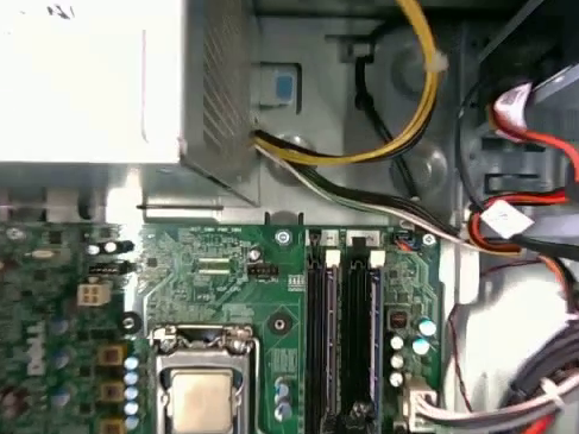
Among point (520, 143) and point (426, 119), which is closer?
point (426, 119)

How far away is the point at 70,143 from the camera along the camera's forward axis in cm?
9.6

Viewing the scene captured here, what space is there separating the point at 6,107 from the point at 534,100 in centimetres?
17.1

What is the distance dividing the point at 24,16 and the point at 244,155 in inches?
4.02

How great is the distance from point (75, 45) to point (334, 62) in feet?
0.570

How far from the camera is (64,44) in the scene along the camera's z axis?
9.6 cm

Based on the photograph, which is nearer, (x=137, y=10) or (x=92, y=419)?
(x=137, y=10)

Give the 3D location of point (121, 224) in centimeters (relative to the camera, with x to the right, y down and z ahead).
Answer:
(-8.3, 0.4, 24.0)

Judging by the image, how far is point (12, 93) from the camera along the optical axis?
0.096 metres

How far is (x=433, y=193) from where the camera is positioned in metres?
0.245

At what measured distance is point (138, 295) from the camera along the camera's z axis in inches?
9.33

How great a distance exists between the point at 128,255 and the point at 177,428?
0.089 metres

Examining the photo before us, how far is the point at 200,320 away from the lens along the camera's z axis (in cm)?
23.5

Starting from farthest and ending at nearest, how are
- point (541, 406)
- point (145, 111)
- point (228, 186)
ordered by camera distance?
point (541, 406), point (228, 186), point (145, 111)

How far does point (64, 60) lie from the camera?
0.096m

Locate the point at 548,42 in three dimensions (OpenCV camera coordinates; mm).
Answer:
(94, -63, 169)

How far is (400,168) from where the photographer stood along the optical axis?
0.245 metres

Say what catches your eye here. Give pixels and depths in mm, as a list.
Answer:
- processor socket [202, 406]: 228 mm
